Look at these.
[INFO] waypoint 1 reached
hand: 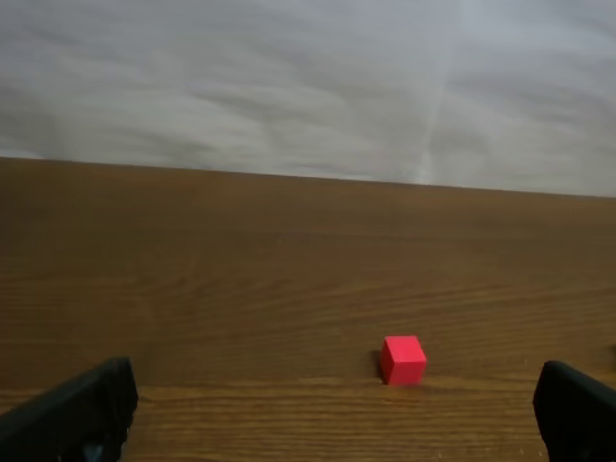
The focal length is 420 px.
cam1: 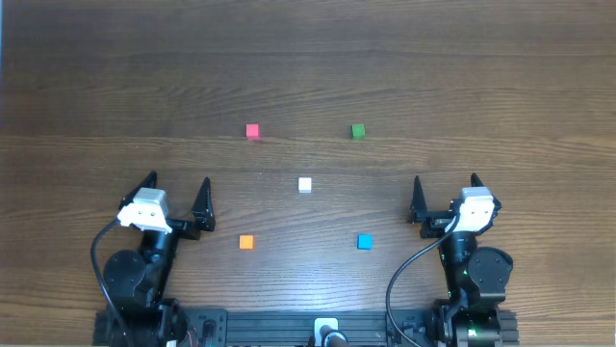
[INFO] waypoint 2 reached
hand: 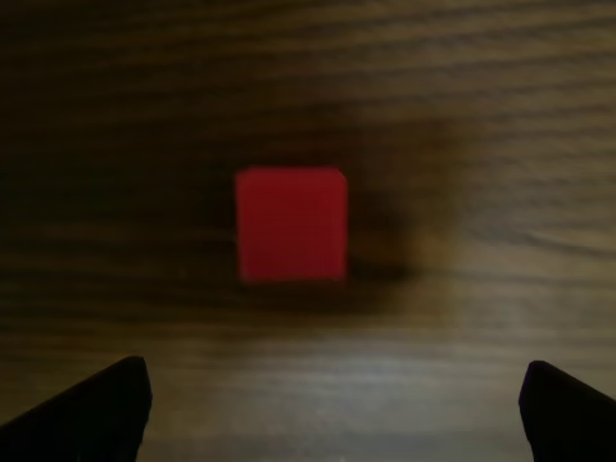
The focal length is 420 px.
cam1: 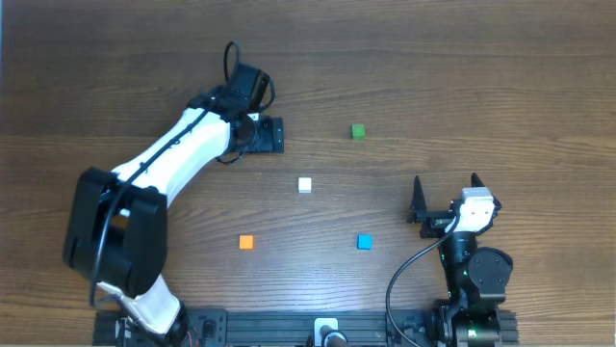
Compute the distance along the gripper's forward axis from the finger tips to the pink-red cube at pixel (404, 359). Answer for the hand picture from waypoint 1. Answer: 16.7 centimeters forward.
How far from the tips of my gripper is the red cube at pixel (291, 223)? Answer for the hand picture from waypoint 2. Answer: I estimate 4.0 centimeters.
